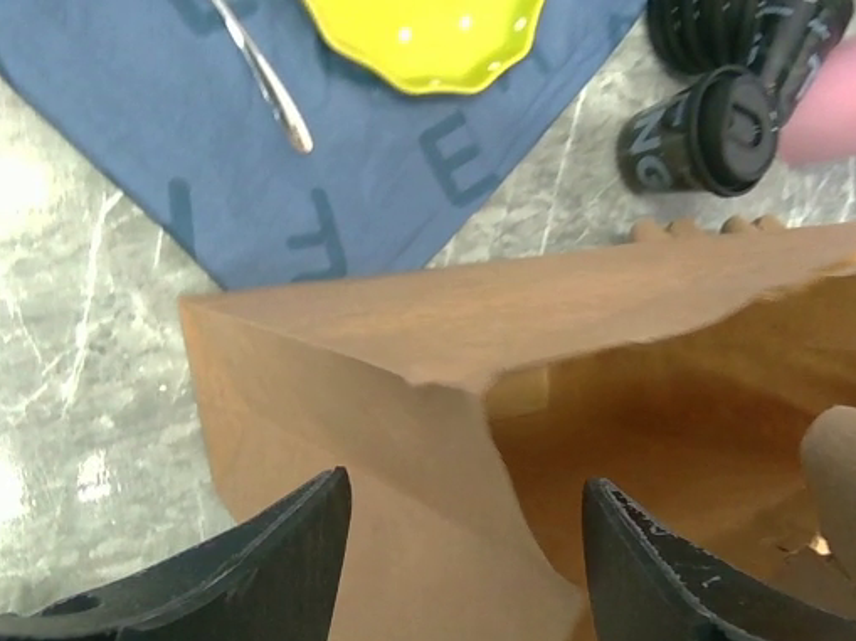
Carrying the blue placemat seen at 147,84 to the brown paper bag seen at 663,365 means a horizontal move to the right in the frame.
Compared with the yellow plate seen at 428,46, the jaws are further to the right in the image.
